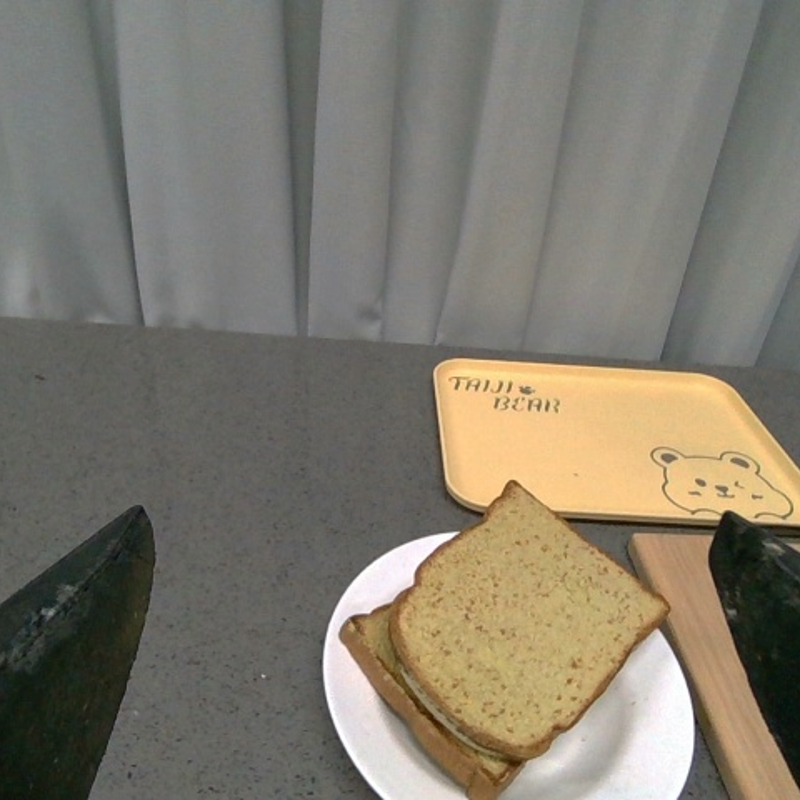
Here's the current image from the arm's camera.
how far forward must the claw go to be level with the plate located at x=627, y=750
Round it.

0.13 m

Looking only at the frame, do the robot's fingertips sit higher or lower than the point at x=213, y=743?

Higher

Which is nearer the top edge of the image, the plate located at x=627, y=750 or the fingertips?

The fingertips

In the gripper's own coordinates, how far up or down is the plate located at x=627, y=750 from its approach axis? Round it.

Down: 0.25 m

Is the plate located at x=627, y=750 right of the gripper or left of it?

Right

